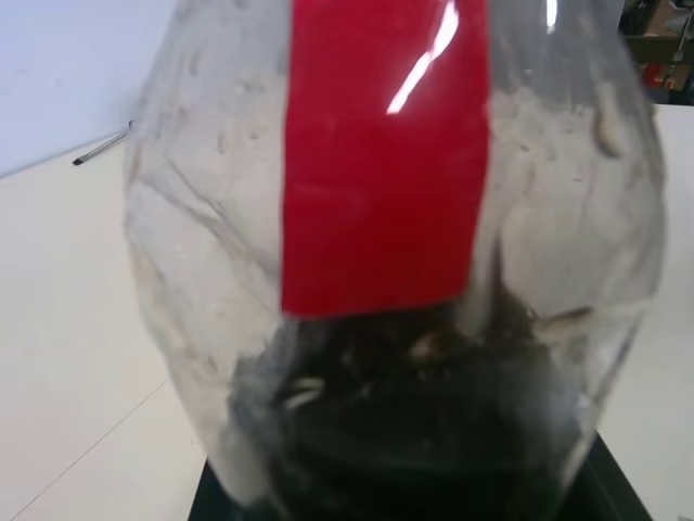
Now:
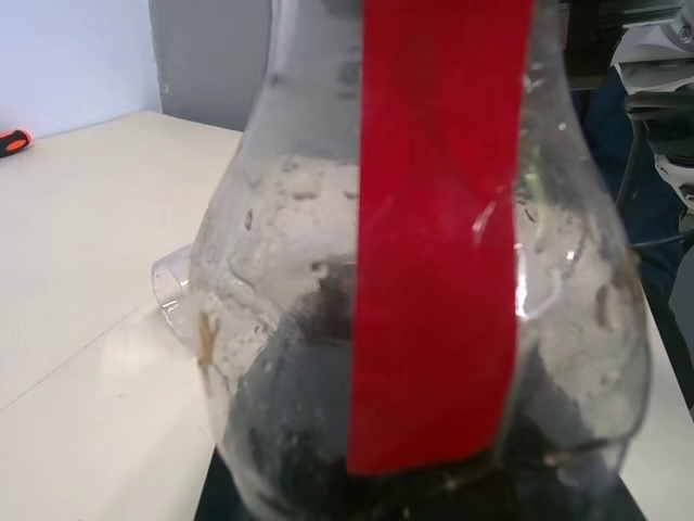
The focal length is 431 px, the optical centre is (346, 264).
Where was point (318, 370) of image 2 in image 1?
on the gripper
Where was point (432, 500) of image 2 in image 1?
on the gripper
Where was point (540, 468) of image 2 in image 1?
on the gripper
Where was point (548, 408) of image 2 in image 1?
on the gripper
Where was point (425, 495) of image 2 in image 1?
on the gripper
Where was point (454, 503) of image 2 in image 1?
on the gripper
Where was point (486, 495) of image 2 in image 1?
on the gripper
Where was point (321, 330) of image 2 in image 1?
on the gripper
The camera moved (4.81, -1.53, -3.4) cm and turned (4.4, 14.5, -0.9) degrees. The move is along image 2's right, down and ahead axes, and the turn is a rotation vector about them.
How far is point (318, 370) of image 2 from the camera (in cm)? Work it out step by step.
In image 1: it moves with the camera, so can't triangulate
Estimated depth ≈ 9.1 cm
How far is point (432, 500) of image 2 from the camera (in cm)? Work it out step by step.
In image 1: it moves with the camera, so can't triangulate
Estimated depth ≈ 6.4 cm
